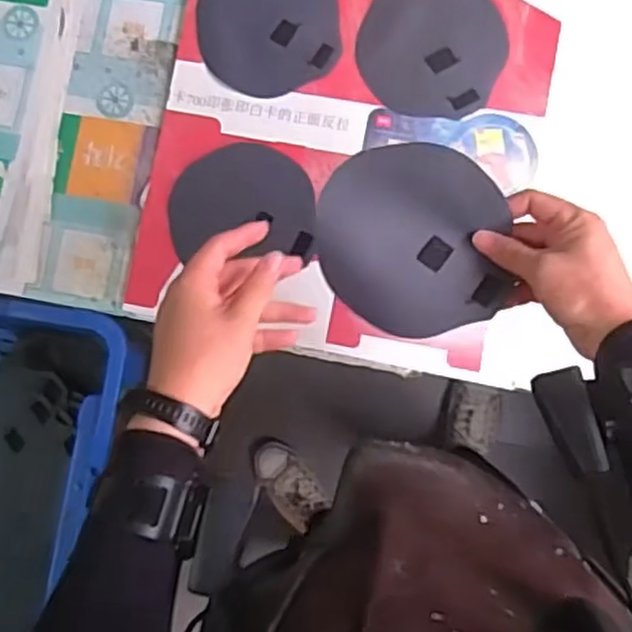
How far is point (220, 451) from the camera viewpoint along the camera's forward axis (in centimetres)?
148.5

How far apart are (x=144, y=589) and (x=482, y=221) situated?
34.9 cm

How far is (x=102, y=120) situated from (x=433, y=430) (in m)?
0.933

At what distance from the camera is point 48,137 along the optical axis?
77.5 centimetres

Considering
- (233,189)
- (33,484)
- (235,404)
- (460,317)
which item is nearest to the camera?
(460,317)

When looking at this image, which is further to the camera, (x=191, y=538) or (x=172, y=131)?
(x=172, y=131)

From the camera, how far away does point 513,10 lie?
0.751m

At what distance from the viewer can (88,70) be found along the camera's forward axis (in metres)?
0.780

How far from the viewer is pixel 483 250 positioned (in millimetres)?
565

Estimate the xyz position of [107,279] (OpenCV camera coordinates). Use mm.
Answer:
(-219, -39, 764)

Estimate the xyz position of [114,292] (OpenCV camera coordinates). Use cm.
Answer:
(-21.1, -2.5, 76.3)

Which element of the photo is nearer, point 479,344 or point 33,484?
point 479,344

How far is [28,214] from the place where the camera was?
30.38 inches

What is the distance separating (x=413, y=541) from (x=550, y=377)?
0.473 feet

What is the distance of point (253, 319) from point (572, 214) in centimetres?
24.4

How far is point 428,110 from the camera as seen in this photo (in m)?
0.754

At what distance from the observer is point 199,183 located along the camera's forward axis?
0.715 m

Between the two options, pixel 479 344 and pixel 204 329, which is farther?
pixel 479 344

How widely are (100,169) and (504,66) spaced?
1.446 feet

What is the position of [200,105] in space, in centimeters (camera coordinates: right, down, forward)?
(-12.4, -22.5, 76.4)

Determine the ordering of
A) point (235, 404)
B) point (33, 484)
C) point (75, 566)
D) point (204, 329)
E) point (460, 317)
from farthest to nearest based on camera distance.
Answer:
point (235, 404) > point (33, 484) > point (460, 317) > point (204, 329) > point (75, 566)

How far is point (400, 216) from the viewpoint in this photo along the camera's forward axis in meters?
0.557

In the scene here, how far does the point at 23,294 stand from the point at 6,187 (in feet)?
0.383
